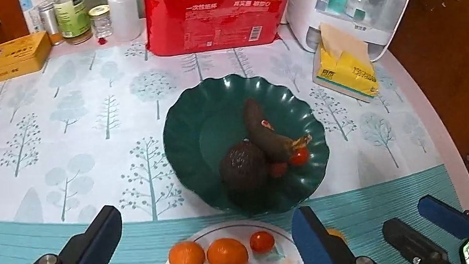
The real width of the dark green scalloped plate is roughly 0.24 m.
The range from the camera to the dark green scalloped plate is 0.39 m.
